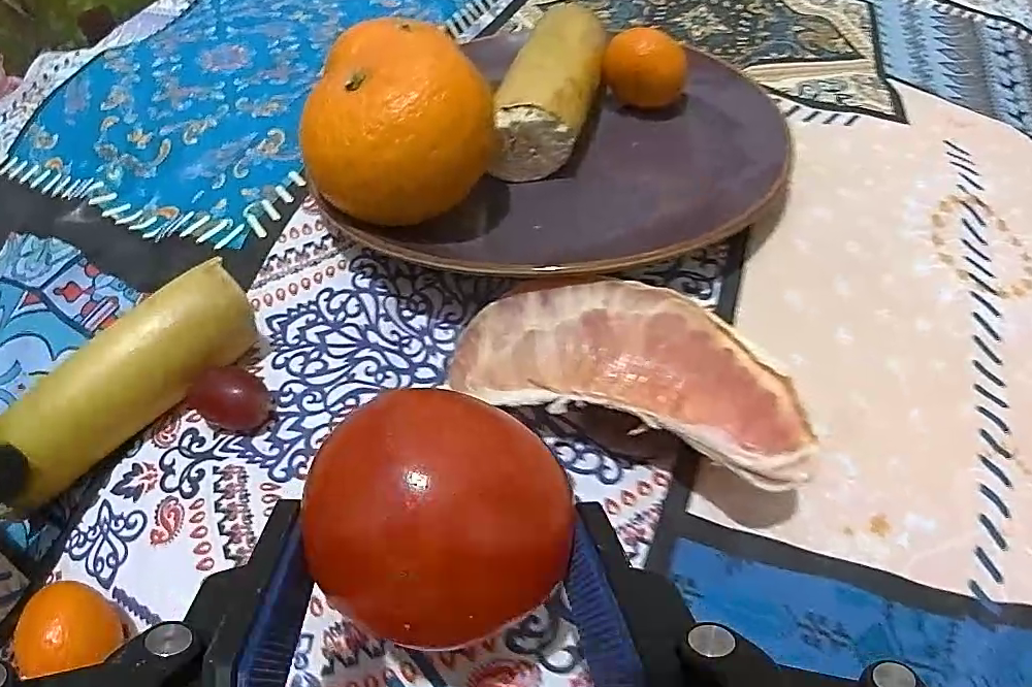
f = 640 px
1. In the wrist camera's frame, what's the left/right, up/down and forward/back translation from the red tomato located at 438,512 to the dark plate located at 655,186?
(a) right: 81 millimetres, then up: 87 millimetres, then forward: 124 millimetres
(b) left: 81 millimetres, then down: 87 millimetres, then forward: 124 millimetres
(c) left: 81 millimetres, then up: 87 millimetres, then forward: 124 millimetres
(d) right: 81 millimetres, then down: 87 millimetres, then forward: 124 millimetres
a
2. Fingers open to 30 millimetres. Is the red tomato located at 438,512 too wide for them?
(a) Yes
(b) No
a
